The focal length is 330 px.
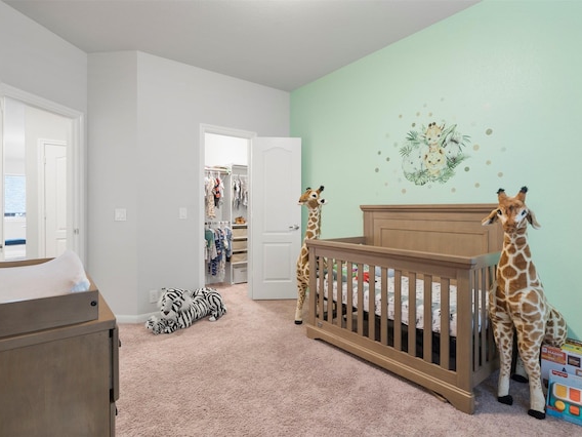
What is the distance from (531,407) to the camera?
166 centimetres

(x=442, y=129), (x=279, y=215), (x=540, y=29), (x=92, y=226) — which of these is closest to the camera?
(x=540, y=29)

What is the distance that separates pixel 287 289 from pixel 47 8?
3276 mm

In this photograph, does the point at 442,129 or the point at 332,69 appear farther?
the point at 332,69

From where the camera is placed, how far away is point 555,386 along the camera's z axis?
1.67m

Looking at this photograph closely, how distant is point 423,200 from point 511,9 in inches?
55.9

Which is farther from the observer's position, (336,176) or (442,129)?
(336,176)

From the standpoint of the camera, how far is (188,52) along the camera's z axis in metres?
3.18

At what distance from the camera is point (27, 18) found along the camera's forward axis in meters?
2.58

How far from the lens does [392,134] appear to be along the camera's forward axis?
3.00 m

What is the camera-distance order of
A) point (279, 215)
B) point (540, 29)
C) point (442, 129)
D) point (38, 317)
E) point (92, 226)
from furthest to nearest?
point (279, 215), point (92, 226), point (442, 129), point (540, 29), point (38, 317)

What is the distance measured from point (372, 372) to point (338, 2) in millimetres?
2549

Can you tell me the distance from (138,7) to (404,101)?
87.3 inches

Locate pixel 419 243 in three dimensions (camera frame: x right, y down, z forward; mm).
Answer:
(1066, 208, 2712)

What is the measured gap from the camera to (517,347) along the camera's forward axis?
70.7 inches

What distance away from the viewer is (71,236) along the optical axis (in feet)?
10.2

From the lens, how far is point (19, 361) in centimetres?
78

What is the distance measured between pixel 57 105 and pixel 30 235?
7.39 feet

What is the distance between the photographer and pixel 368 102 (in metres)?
3.23

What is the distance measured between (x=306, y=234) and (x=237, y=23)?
1820mm

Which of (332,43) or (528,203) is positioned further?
(332,43)

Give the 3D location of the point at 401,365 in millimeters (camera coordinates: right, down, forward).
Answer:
(674, 896, 2003)

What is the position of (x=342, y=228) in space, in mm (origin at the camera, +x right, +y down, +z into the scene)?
(561, 105, 3555)
